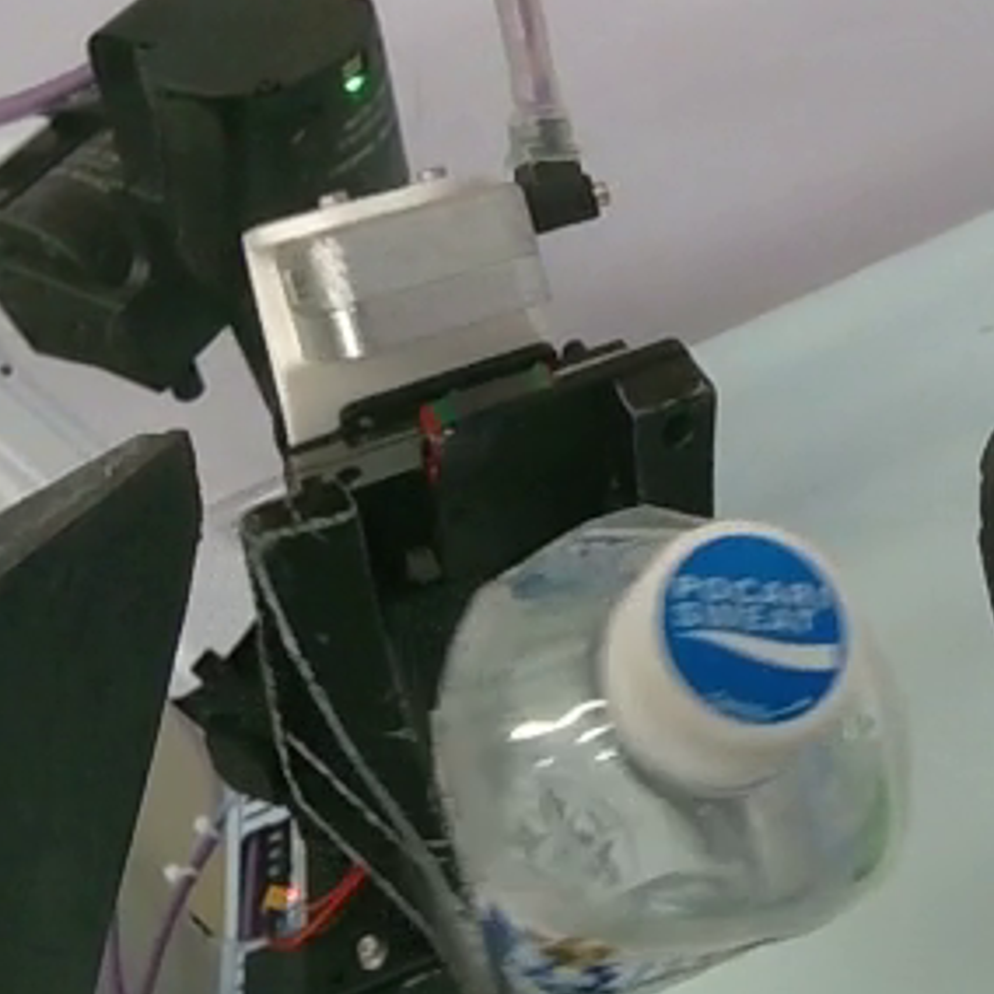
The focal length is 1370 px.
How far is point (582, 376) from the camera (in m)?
0.306
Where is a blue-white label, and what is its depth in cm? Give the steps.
Pixel: (747, 610)
Opposite edges: (754, 537), (754, 722)
Span in the image = 722 − 537 = 185 px
True span ≈ 2.4 cm
Depth = focal length × true span / span in the image = 1370 × 2.4 / 185 = 17.8 cm
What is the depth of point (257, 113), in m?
0.308
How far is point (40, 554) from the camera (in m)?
0.108
